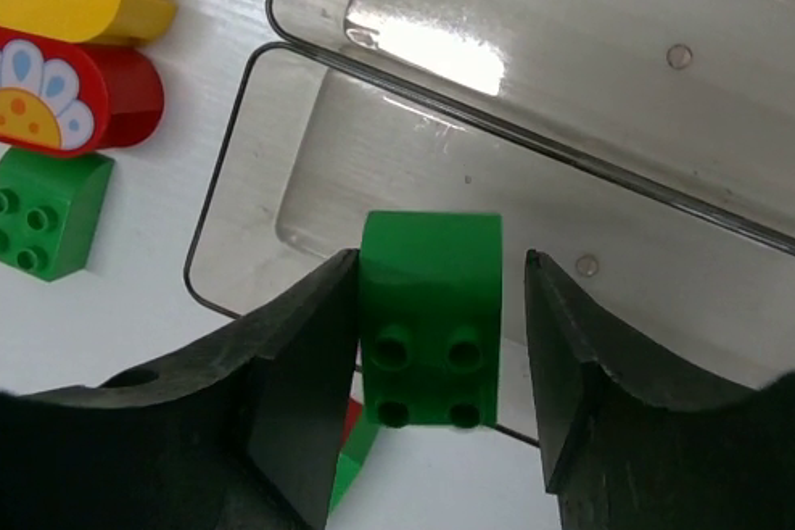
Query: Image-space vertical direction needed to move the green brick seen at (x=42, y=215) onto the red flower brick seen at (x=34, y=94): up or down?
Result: Up
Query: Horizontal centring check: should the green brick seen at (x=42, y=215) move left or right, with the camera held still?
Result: Right
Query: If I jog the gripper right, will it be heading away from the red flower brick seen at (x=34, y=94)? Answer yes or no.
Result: Yes
